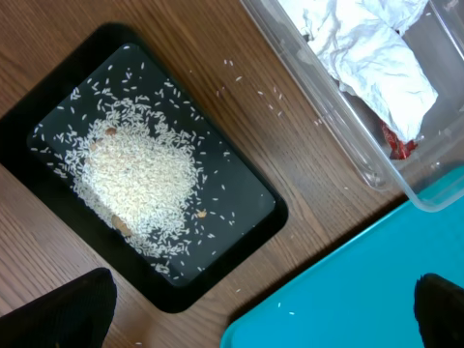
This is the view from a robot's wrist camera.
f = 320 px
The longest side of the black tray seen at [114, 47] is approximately 284 mm.
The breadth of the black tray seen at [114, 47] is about 187 mm.
